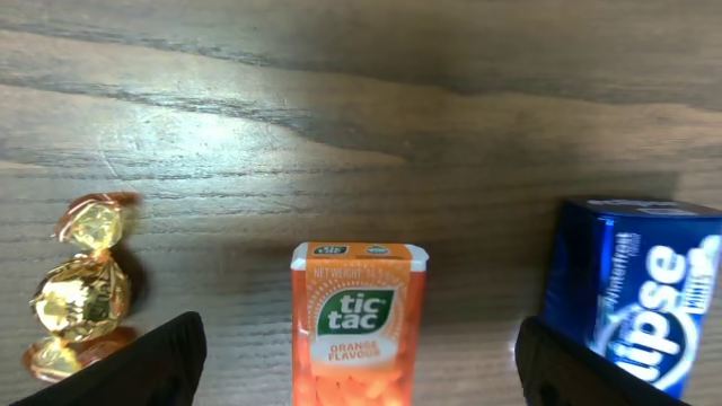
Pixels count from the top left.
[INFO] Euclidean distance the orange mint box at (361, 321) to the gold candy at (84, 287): 78 millimetres.
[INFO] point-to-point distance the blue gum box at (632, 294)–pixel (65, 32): 171 millimetres.
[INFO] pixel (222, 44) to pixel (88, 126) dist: 45 millimetres.
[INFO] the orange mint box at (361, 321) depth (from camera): 101 millimetres.
